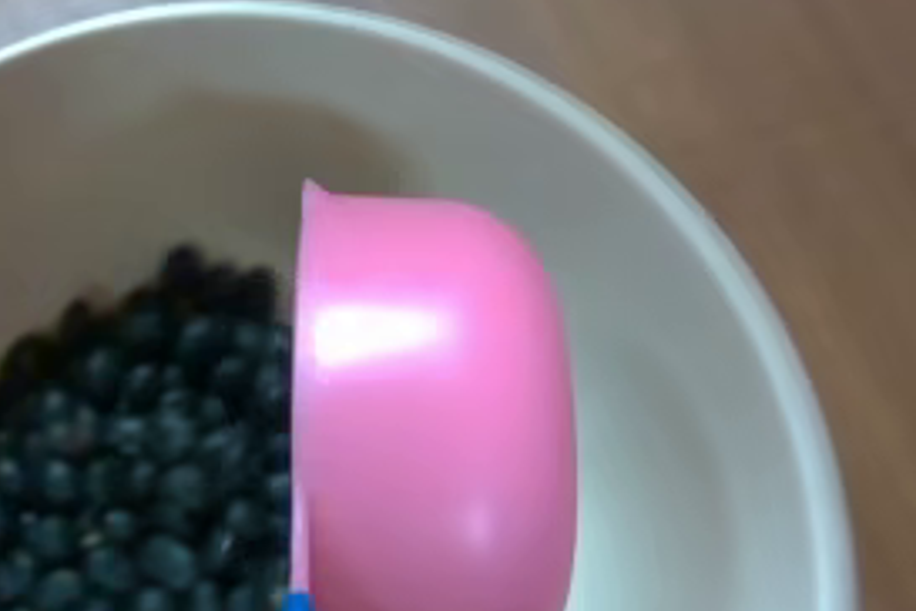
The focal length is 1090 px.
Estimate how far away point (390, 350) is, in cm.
12.8
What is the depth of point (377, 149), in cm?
19.3
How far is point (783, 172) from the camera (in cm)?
30.5
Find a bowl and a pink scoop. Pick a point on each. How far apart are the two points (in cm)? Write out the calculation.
Bowl: at (139, 132), depth ≈ 19.2 cm
Pink scoop: at (431, 377), depth ≈ 12.7 cm
Offset across the image ≈ 6.0 cm
Depth offset = 19.2 - 12.7 = 6.5 cm
Straight-line distance = √(offset across the image² + depth offset²) = √(6.0² + 6.5²) = 8.8 cm
